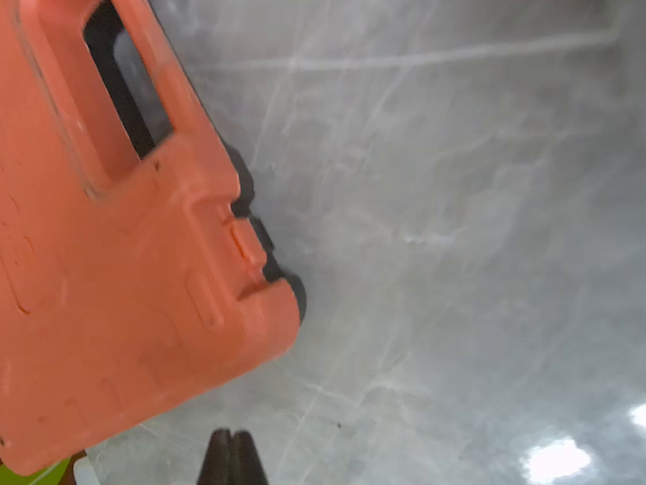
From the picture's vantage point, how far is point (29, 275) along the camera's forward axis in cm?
16.2

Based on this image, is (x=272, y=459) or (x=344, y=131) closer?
(x=344, y=131)

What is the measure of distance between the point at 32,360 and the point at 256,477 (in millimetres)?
158

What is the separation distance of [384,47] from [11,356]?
225 millimetres

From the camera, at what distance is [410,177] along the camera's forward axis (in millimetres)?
170

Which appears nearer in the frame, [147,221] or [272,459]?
[147,221]

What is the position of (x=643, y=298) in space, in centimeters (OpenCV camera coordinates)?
(10.0, 1.7, 15.5)

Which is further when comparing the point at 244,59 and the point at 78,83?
the point at 244,59

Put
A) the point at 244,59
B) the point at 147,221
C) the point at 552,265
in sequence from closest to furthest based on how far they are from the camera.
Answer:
1. the point at 147,221
2. the point at 552,265
3. the point at 244,59

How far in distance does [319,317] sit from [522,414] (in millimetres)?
80

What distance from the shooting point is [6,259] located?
0.544 feet

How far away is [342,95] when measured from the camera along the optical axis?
0.572ft

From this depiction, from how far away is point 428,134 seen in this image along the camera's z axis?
16.7cm

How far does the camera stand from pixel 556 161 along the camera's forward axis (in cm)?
15.8

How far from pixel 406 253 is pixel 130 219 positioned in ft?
0.370

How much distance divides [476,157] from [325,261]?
0.069 m

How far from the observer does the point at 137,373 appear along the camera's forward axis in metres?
0.148

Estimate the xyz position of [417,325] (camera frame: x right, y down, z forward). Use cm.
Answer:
(3.6, 3.2, 17.4)

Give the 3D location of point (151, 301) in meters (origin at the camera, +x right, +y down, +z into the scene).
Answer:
(-0.067, 0.022, 0.142)

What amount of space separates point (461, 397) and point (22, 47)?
0.237m

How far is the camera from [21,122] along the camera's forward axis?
155 millimetres

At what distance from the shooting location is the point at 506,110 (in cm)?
16.0

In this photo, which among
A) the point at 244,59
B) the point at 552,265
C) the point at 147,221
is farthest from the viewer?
the point at 244,59
